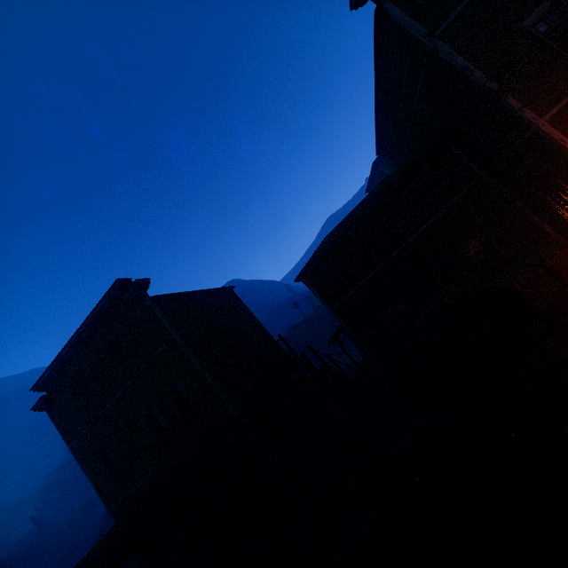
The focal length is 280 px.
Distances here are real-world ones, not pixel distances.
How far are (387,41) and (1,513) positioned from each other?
104 metres

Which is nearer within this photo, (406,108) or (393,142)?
(406,108)

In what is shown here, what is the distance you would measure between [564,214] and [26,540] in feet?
261

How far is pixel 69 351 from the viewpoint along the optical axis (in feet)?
49.6

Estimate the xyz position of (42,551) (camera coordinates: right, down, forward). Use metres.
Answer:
(-32.25, 35.69, 37.88)

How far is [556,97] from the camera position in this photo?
7723 millimetres

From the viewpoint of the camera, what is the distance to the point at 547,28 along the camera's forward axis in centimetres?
1698

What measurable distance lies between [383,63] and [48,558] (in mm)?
61147

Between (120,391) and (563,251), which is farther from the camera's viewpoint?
(120,391)

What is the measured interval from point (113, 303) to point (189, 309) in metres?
3.63

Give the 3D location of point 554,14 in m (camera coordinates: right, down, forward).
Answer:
(15.13, -15.08, 15.90)

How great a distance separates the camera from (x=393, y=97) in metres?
12.8

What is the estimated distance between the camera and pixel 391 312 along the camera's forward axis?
12.0 meters

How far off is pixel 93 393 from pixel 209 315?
7148mm

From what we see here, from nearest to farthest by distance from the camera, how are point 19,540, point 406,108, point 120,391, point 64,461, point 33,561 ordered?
point 406,108 < point 120,391 < point 33,561 < point 19,540 < point 64,461

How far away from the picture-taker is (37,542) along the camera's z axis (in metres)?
40.1

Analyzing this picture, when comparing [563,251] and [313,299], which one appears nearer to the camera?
[563,251]

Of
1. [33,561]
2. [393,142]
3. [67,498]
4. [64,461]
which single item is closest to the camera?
[393,142]

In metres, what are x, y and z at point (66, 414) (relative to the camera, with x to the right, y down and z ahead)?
(-12.08, 7.21, 15.74)

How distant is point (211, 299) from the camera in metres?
17.9

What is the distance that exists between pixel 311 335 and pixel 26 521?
7678cm

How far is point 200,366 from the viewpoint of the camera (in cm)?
1282

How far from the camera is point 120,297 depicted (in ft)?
44.7
